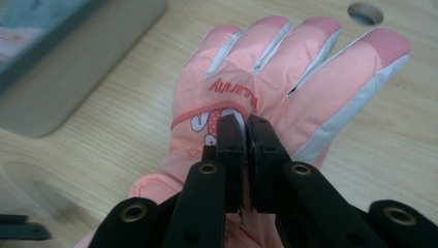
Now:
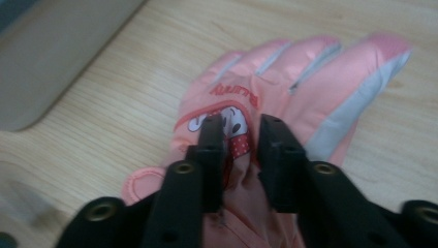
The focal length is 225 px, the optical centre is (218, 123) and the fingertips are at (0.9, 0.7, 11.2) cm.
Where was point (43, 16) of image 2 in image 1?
[73, 41]
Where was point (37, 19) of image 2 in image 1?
[69, 44]
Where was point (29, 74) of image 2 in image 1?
[56, 89]
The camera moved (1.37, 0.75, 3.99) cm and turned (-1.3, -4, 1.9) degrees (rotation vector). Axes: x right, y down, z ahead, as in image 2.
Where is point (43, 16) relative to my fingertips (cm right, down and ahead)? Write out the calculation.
In image 1: (73, 41)
Lens distortion: small
Corrected for the turn = (73, 41) rotated by (1.3, 4, -1.9) degrees = (91, 43)
Parallax in x = 91 - 43 = 48 px
Pixels from centre = 91 - 218 = -127 px
Depth = (focal length · move right - pixels from centre · move ahead) / parallax = (225 · 1.37 - (-127) · 3.99) / 48 = (308.25 - (-506.73)) / 48 = 814.98 / 48 = 17.0 cm
Right of the camera = (x - centre x) · depth / focal length = (43 - 218) · 17.0 / 225 = -13.2 cm
Down from the camera = (y - centre y) · depth / focal length = (16 - 123) · 17.0 / 225 = -8.1 cm
From the fingertips = (right, down, depth) - fingertips = (-13.2, -8.1, 17.0) - (0.9, 0.7, 11.2) = (-14.1, -8.8, 5.8) cm
Would the fingertips close on that exact spot? no
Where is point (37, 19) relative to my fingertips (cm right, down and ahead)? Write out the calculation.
In image 1: (69, 44)
Lens distortion: small
Corrected for the turn = (69, 44) rotated by (1.3, 4, -1.9) degrees = (87, 46)
Parallax in x = 87 - 37 = 50 px
Pixels from centre = 87 - 218 = -131 px
Depth = (focal length · move right - pixels from centre · move ahead) / parallax = (225 · 1.37 - (-131) · 3.99) / 50 = (308.25 - (-522.69)) / 50 = 830.94 / 50 = 16.6 cm
Right of the camera ≈ -13.5 cm
Down from the camera ≈ -7.8 cm
From the fingertips = (right, down, depth) - fingertips = (-13.5, -7.8, 16.6) - (0.9, 0.7, 11.2) = (-14.4, -8.5, 5.4) cm
Would the fingertips close on that exact spot? no
